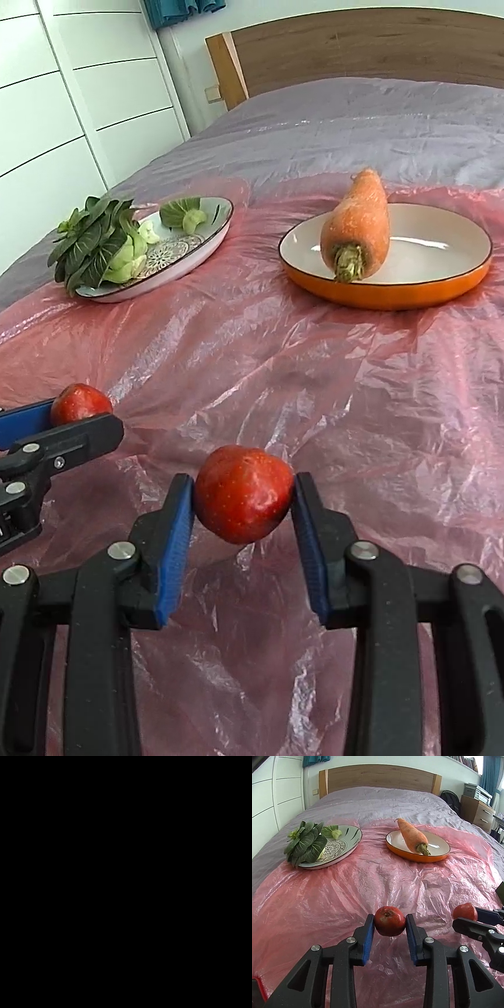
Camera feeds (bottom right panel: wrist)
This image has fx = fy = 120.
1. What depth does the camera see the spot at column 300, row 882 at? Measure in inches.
About 7.3 inches.
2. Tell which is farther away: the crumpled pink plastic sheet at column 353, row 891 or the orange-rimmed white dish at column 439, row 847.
The orange-rimmed white dish.
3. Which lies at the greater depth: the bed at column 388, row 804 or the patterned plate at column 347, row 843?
The bed.
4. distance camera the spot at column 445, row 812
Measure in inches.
About 30.9 inches.
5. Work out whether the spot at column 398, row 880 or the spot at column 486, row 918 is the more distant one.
The spot at column 398, row 880.
